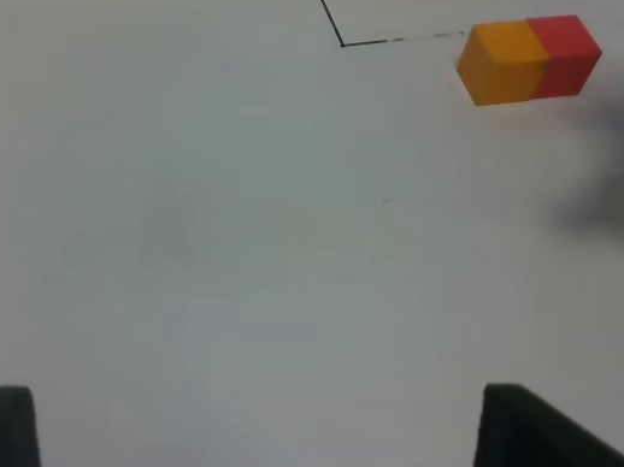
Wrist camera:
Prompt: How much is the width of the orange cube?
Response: 6.1 cm

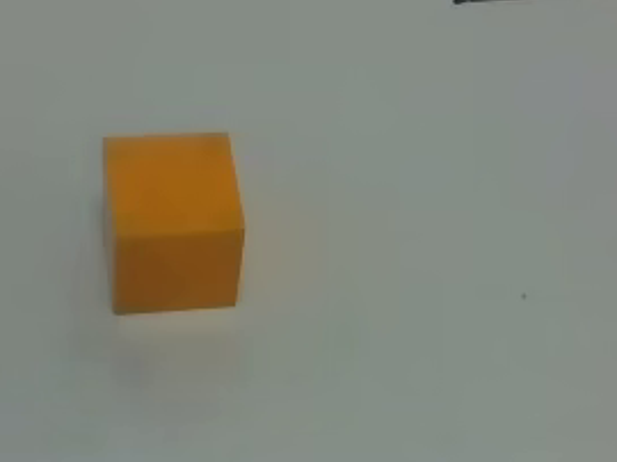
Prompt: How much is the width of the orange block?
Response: 4.0 cm

